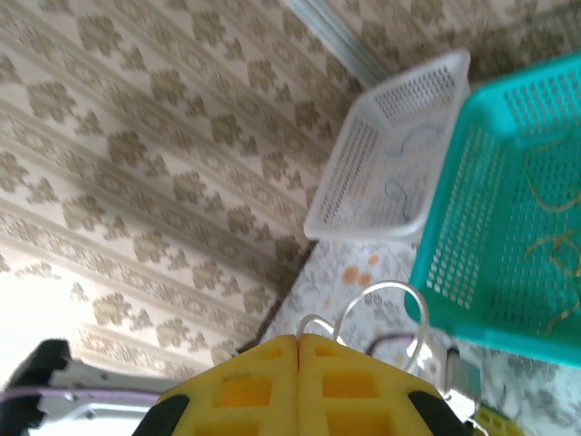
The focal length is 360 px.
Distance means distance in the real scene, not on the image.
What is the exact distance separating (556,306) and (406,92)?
1.520 ft

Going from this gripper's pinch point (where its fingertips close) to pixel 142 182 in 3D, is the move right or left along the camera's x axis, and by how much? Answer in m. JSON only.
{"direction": "left", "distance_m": 0.290}

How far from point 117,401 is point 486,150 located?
54.1cm

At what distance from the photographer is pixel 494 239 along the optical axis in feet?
1.561

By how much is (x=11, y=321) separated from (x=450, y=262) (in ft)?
2.366

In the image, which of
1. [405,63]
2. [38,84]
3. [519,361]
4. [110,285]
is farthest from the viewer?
[405,63]

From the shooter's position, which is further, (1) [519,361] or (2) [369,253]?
(2) [369,253]

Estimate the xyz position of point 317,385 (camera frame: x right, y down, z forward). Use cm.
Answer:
(0.4, 3.1, 6.5)

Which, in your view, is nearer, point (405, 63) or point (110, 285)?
point (110, 285)

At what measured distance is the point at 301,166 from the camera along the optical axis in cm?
83.1

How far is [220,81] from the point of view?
2.337 feet

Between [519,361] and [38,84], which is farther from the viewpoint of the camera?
[38,84]

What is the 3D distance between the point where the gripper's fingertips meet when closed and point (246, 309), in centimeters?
75.8

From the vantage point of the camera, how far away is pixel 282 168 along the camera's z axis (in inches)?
31.85

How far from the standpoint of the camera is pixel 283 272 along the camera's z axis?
2.803 feet

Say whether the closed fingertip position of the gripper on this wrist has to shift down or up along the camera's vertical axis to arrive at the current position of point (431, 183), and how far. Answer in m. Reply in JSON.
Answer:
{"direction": "up", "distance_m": 0.083}

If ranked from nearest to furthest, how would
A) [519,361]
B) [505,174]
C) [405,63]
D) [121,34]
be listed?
[519,361] → [505,174] → [121,34] → [405,63]

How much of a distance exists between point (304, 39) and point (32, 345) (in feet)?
2.664

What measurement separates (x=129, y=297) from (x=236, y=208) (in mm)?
279

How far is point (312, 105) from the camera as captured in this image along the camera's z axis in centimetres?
81.8

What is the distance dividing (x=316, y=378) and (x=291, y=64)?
0.799 m

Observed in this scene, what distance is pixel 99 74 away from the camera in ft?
2.017

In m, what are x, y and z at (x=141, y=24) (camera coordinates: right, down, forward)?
(-0.273, -0.348, 0.631)

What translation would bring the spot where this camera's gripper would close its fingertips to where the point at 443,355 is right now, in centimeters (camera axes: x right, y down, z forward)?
(12.5, 8.0, 20.3)

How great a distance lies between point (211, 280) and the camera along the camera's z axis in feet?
2.533

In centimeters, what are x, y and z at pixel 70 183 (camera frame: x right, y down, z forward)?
(-39.4, -6.1, 62.1)

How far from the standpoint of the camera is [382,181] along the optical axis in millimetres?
719
